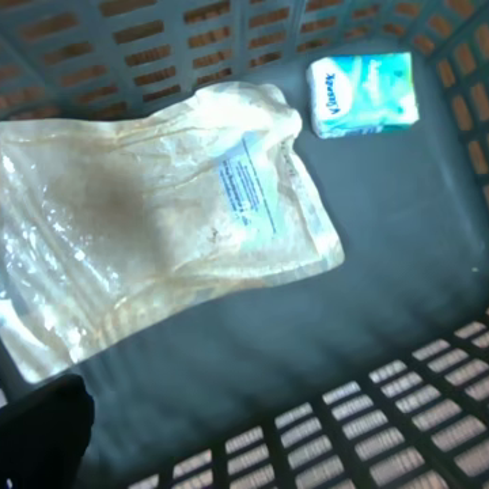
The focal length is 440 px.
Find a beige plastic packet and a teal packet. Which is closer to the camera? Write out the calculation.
Beige plastic packet: at (113, 222), depth ~ 27.3 cm
Teal packet: at (361, 86), depth ~ 31.0 cm
Compare the depths: 27.3 < 31.0
Answer: beige plastic packet
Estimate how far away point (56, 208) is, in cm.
26.0
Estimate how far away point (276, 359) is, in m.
0.323
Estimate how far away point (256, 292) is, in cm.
32.2
